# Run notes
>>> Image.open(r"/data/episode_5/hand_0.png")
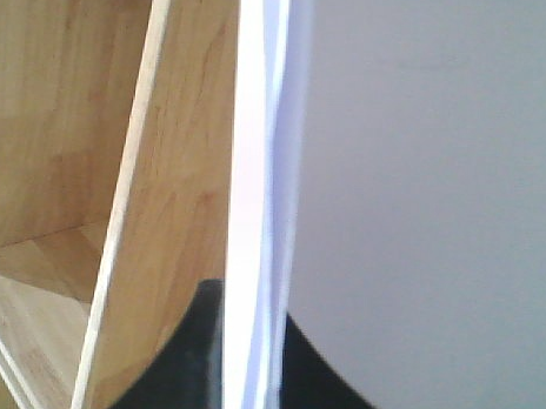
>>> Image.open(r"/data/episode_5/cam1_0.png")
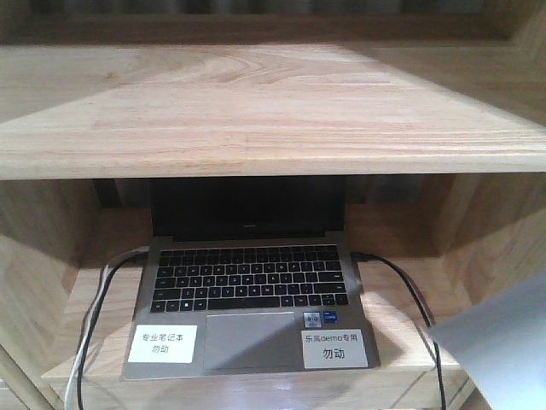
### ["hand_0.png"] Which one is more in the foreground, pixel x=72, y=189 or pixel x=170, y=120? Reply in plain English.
Looking at pixel x=72, y=189 and pixel x=170, y=120, the camera sits closer to pixel x=170, y=120.

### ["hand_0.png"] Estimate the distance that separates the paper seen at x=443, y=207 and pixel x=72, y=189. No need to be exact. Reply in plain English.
The distance separating the paper seen at x=443, y=207 and pixel x=72, y=189 is roughly 21 inches.

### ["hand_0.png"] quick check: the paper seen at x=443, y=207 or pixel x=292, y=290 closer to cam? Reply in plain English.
The paper seen at x=443, y=207 and pixel x=292, y=290 differ in depth, and the closer of them is the paper seen at x=443, y=207.

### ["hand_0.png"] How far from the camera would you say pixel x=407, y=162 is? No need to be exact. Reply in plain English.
Along the camera's viewing axis, pixel x=407, y=162 is 11 inches out.

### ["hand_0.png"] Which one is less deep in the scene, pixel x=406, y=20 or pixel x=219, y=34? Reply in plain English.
The nearer to the camera, of pixel x=406, y=20 and pixel x=219, y=34, is pixel x=406, y=20.

